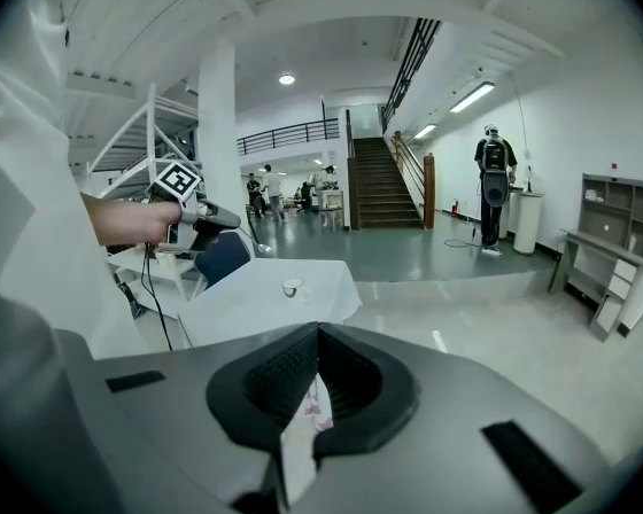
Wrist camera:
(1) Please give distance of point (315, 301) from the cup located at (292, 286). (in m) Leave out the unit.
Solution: 0.13
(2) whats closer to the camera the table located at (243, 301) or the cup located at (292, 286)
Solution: cup
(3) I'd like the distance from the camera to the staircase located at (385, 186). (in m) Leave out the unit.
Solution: 3.90
